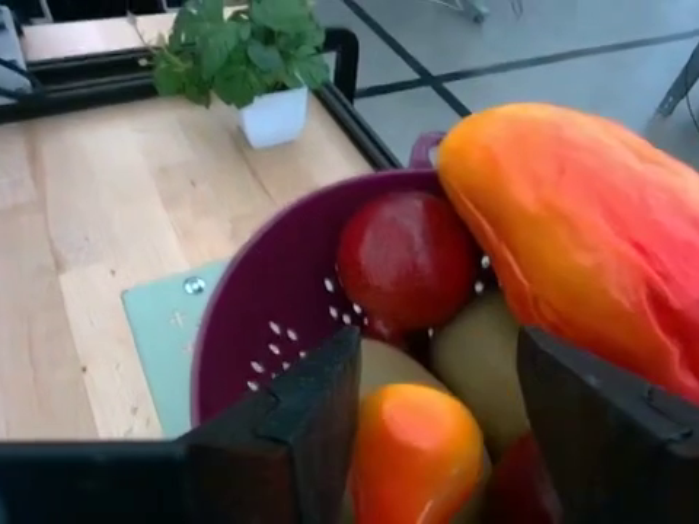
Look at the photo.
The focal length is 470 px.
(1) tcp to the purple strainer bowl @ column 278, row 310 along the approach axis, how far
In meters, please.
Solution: 0.05 m along the approach axis.
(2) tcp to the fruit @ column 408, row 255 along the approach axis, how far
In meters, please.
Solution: 0.05 m along the approach axis.
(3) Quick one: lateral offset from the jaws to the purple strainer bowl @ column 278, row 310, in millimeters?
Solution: I'd say 48 mm left.
